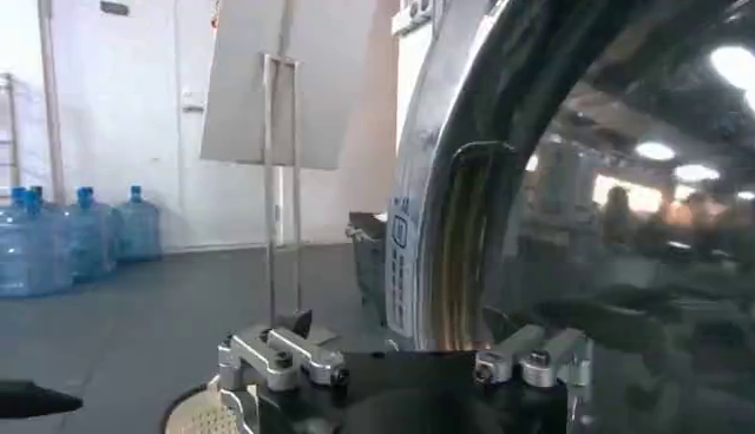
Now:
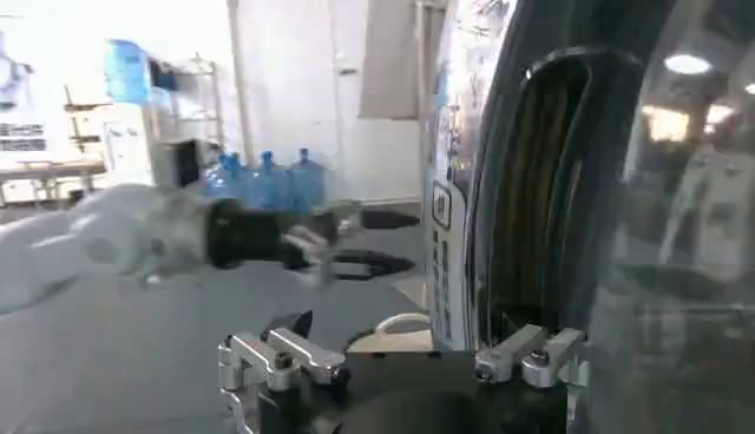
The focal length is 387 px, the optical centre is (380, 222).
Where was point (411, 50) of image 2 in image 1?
[257, 96]
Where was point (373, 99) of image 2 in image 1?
[216, 140]
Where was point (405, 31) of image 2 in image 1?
[252, 78]
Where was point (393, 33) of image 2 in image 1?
[239, 78]
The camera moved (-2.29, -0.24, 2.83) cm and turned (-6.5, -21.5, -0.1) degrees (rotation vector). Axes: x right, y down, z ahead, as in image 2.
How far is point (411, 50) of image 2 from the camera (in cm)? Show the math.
In image 1: (257, 96)
Lens distortion: small
With the camera's turn undone = (257, 96) rotated by (6.5, 21.5, 0.1) degrees = (405, 52)
Disparity in x = 405 - 411 = -6 px, too small to triangulate
Depth ≈ 134.6 cm
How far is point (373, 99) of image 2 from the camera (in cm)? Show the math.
In image 1: (216, 140)
Lens distortion: small
With the camera's turn undone = (216, 140) rotated by (6.5, 21.5, 0.1) degrees = (368, 101)
Disparity in x = 368 - 373 = -5 px, too small to triangulate
Depth ≈ 137.9 cm
